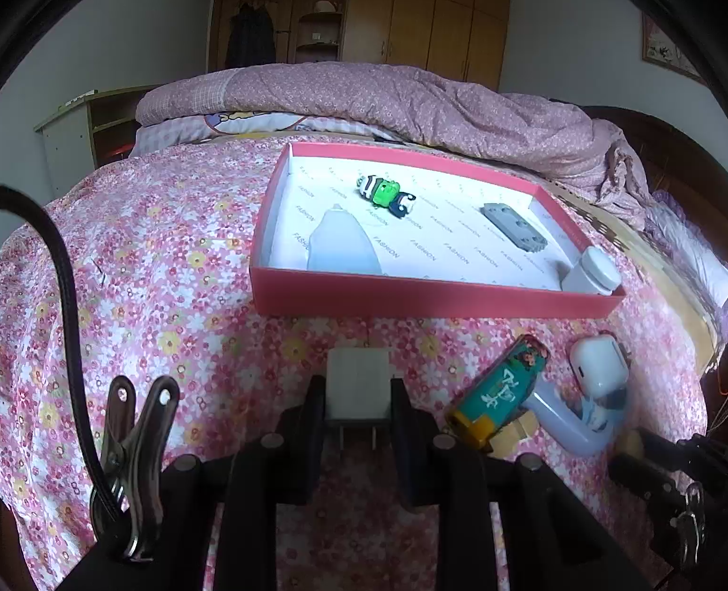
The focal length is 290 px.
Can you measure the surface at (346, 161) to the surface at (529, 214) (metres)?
Close to 0.211 metres.

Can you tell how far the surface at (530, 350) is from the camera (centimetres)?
Maybe 14.5 centimetres.

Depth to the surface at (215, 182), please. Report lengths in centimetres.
It's roughly 24.7 centimetres from the lens.

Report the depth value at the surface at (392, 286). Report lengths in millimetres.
I'd say 133 millimetres.

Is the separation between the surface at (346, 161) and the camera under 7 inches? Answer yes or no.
No.

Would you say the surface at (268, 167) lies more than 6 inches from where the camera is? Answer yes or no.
Yes.

